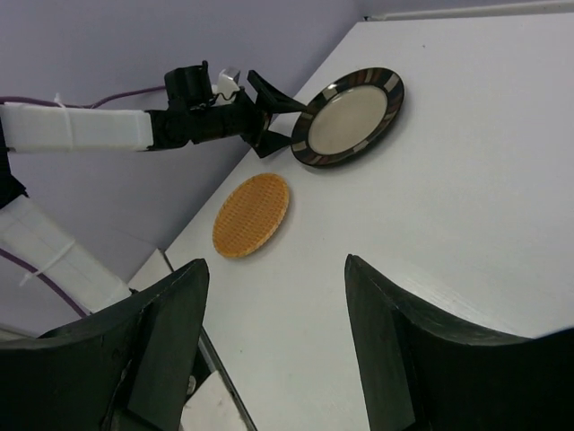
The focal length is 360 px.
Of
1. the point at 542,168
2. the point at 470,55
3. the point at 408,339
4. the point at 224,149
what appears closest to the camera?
the point at 408,339

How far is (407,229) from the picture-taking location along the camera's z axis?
0.453 m

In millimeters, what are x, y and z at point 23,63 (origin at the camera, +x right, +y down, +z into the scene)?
(-439, -256, 581)

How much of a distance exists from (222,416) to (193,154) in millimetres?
525

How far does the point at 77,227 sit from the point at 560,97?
0.842 metres

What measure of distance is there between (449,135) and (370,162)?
11.9 cm

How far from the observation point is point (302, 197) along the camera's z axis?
609 millimetres

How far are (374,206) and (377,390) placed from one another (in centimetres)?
42.3

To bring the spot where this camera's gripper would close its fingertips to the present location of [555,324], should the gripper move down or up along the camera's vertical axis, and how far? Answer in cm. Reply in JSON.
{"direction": "down", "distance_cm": 7.5}

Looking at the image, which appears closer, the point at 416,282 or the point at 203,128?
the point at 416,282

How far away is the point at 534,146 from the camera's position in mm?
409

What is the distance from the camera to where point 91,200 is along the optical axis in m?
0.719

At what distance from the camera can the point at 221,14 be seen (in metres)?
0.692

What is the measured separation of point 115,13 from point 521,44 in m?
0.654

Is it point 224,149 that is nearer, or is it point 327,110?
point 327,110

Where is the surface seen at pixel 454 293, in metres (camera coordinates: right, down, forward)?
(0.177, 0.080, 0.377)

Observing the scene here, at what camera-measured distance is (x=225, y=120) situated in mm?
593

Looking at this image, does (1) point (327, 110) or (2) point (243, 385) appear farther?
(1) point (327, 110)

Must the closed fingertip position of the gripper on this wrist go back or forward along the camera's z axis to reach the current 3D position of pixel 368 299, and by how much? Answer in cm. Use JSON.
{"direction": "back", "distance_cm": 4.3}

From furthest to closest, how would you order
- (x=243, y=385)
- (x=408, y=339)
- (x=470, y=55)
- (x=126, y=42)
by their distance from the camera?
(x=126, y=42), (x=470, y=55), (x=243, y=385), (x=408, y=339)

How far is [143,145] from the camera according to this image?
0.506 m

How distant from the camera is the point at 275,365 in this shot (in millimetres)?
464

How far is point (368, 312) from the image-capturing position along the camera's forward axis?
4.20 inches

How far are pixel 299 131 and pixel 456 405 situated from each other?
26.63 inches

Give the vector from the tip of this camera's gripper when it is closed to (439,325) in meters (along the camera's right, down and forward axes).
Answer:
(0.038, 0.004, -0.073)

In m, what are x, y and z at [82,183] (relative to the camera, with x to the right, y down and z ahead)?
(-0.410, -0.068, 0.698)

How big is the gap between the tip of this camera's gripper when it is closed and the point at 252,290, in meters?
0.429
